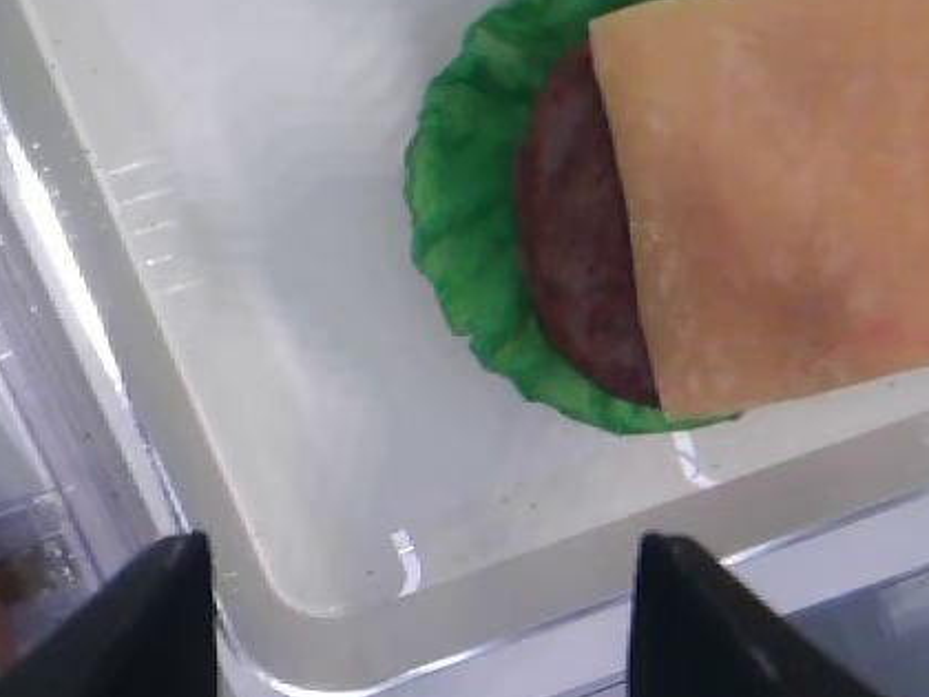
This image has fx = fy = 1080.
From the end effector fingertips to the thin orange-tan cheese it is 14.2 centimeters.
From the end effector fingertips to the white tray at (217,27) it is 17.1 centimeters.
